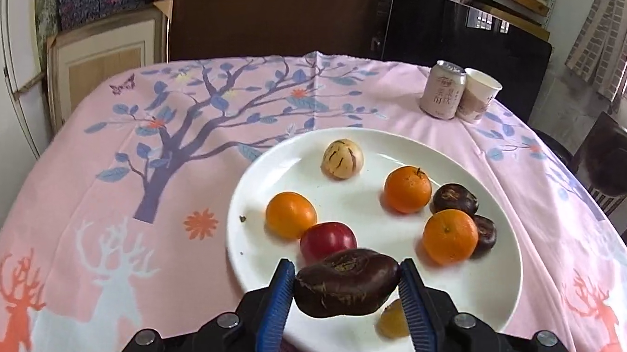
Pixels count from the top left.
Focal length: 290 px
If I crop a thin strip at a time from the right side, which of the paper cup or the red tomato @ x=327, y=241 stays in the picture longer? the red tomato
Pushing the white plate @ x=489, y=308 rightward: does that bring it nearer the image centre? no
If the paper cup were perfectly sharp in this shot, would any blur on the pale striped fruit @ x=343, y=159 come from it being in front of the focus or behind the focus? in front of the focus
Which half of the frame is the worse place to drop a tool that must not touch the paper cup, right or left? right
To slide the white plate @ x=489, y=308 toward the centre of the photo, which side of it should I push, left or right? right
If the paper cup and the red tomato @ x=327, y=241 were towed in a line straight toward the camera, would the red tomato @ x=327, y=241 be in front? yes
